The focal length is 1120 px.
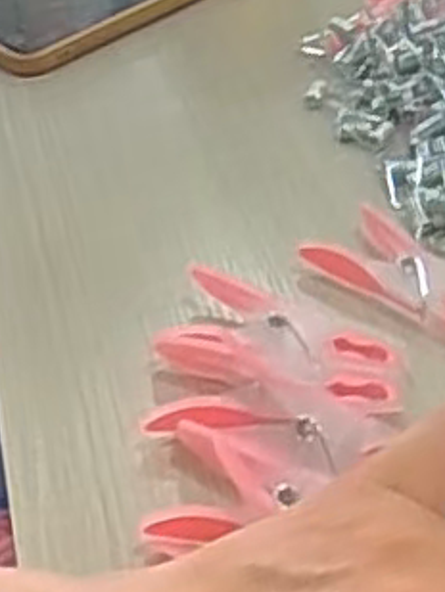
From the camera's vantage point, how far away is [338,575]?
0.225 meters

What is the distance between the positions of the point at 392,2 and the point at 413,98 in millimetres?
99

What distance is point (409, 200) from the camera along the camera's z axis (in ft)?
1.379

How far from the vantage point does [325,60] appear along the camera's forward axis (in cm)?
50.9

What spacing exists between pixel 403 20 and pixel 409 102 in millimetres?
70

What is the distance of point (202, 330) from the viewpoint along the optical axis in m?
0.363

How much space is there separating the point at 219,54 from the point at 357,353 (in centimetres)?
23.9

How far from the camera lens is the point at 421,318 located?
374 mm

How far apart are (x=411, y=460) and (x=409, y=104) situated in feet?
0.819

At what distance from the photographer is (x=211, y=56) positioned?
0.548m

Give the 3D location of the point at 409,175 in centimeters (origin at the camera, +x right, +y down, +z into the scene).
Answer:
(7.3, -4.7, 43.5)

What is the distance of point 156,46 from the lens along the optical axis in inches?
21.50

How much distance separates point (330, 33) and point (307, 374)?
22.2 centimetres

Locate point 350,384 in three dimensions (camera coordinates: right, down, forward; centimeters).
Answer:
(3.9, 2.7, 35.0)

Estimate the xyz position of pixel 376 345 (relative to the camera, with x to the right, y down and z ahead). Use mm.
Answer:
(49, 15, 362)

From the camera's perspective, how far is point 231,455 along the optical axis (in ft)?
1.063

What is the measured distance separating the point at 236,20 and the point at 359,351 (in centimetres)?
25.8

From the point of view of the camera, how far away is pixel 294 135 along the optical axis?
48.4cm
